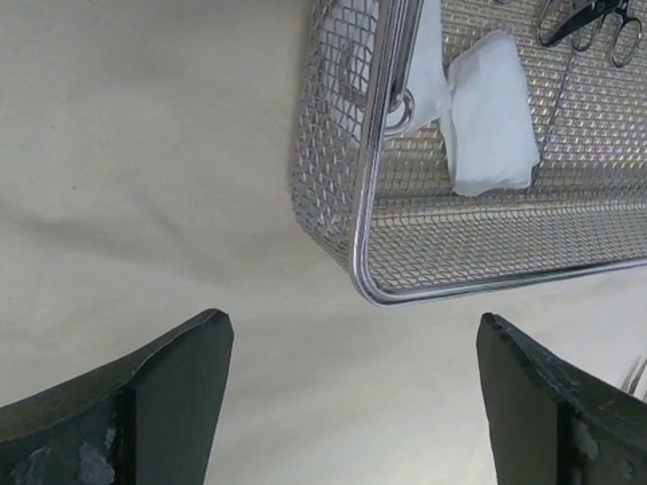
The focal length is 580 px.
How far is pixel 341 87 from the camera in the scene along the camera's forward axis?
20.4cm

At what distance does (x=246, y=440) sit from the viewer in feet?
1.022

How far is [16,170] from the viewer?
20.6 centimetres

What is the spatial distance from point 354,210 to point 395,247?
6.7 centimetres

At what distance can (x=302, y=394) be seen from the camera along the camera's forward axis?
317 mm

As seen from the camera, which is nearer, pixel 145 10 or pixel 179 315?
pixel 145 10

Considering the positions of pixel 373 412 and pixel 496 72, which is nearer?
pixel 496 72

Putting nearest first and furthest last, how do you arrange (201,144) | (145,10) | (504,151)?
(145,10)
(201,144)
(504,151)

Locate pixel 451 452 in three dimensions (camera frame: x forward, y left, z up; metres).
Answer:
(0.419, -0.095, -0.156)

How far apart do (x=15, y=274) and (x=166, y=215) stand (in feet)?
0.187

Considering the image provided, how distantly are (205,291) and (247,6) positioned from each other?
0.393 feet

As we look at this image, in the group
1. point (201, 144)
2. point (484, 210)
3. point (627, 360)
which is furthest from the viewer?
point (627, 360)

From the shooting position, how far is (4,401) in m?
0.239

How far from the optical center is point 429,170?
28.8 cm

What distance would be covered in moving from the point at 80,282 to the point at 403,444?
24.3 cm

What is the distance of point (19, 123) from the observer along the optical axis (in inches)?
7.88

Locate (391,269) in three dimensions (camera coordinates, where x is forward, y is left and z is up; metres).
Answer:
(0.235, -0.028, -0.011)

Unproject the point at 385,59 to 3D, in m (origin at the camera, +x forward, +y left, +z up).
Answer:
(0.180, -0.020, 0.057)

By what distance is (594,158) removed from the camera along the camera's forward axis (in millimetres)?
354

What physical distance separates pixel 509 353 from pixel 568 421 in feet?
0.109

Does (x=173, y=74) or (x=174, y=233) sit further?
(x=174, y=233)

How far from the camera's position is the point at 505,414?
0.114 meters

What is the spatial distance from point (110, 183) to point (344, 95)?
3.67 inches
